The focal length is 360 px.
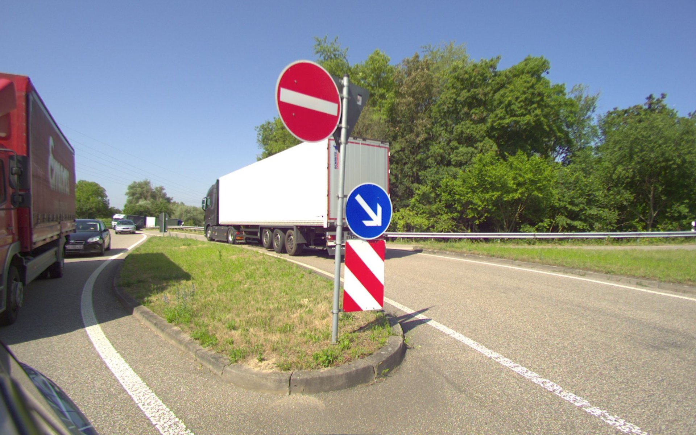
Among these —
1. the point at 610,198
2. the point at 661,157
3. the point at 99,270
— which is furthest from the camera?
the point at 610,198

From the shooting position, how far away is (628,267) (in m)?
9.06

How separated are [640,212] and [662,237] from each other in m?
3.70

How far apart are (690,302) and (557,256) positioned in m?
5.89

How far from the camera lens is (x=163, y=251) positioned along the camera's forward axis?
15.1 meters

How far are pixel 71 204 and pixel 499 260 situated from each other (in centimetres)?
1322

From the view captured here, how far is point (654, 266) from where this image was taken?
381 inches

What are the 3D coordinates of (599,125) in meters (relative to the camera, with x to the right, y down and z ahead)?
(26.01, -8.93, 36.68)

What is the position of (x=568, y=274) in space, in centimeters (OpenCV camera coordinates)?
(568, 144, 911)

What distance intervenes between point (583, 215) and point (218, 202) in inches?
1026

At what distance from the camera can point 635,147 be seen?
2683 cm

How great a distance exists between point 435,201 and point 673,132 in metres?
17.5

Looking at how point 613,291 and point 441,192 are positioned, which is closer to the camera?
point 613,291

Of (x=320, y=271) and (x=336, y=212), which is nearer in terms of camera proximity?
(x=320, y=271)

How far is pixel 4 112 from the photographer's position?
5.04m

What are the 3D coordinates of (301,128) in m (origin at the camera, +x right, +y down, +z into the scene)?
(-0.40, -0.82, 3.48)

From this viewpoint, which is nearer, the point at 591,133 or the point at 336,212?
the point at 336,212

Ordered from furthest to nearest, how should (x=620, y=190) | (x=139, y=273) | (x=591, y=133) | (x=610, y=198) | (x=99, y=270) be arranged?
(x=591, y=133) > (x=610, y=198) > (x=620, y=190) > (x=99, y=270) > (x=139, y=273)

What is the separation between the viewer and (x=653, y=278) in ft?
25.5

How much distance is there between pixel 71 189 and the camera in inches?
422

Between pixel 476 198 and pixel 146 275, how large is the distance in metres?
28.6

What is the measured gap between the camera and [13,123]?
5.43 meters

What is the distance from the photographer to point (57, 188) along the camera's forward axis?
809cm
